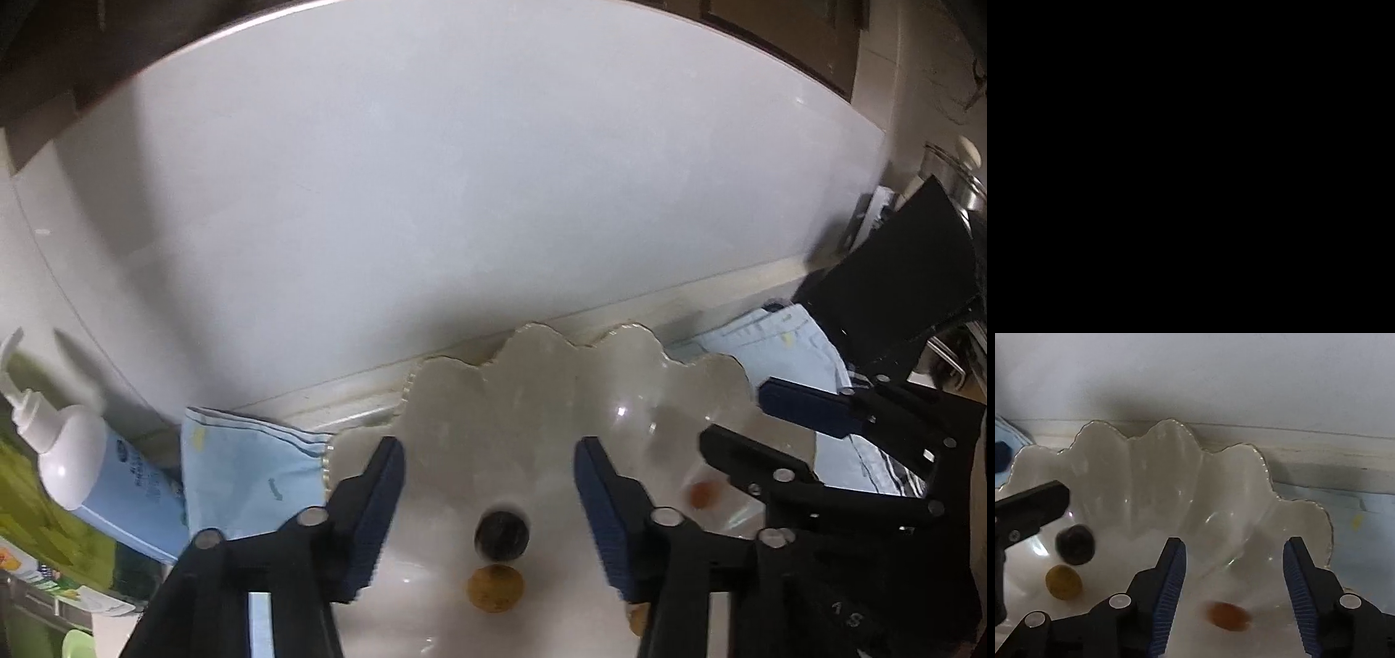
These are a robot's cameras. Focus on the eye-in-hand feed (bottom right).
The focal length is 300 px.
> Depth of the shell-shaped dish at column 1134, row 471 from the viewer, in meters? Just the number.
0.222
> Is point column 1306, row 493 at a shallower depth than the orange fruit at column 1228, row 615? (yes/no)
no
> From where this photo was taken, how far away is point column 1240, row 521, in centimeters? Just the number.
19.1
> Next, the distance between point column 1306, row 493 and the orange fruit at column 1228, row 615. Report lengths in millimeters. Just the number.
117
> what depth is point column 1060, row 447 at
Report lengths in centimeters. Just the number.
26.0
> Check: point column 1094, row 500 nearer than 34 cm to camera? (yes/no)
yes
